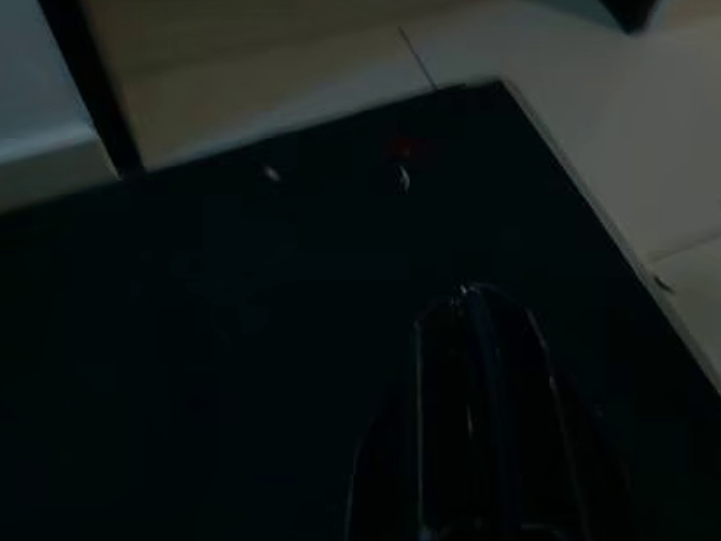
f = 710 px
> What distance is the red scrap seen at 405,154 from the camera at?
About 102.2 centimeters.
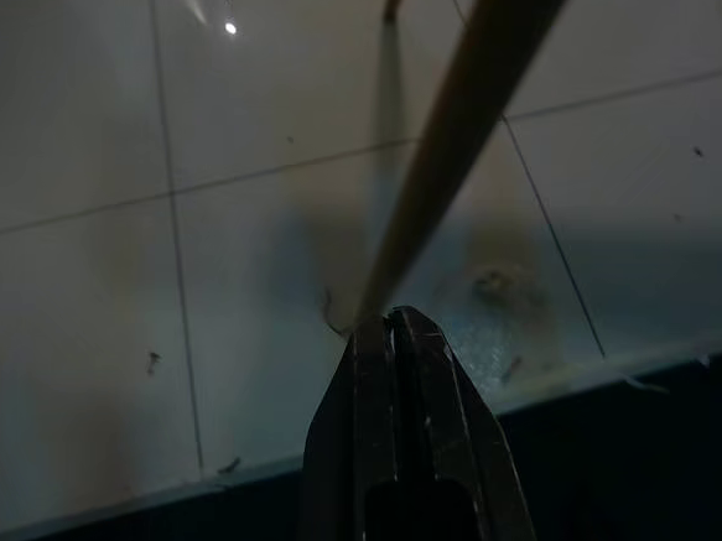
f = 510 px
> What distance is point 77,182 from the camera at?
About 88.2 centimeters.
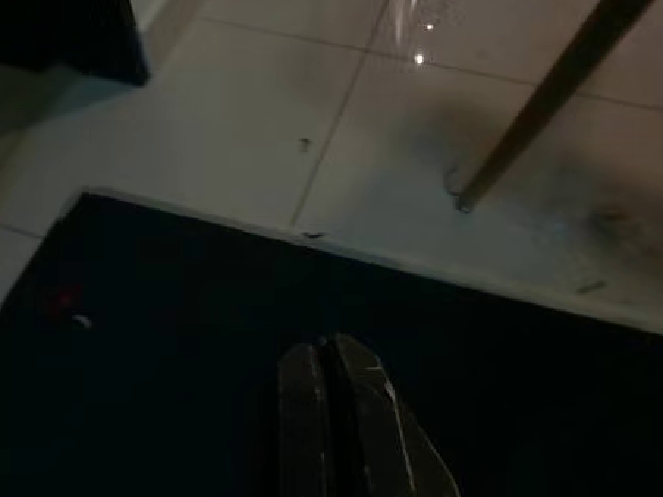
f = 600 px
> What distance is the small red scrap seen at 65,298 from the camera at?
About 89.7 centimeters.
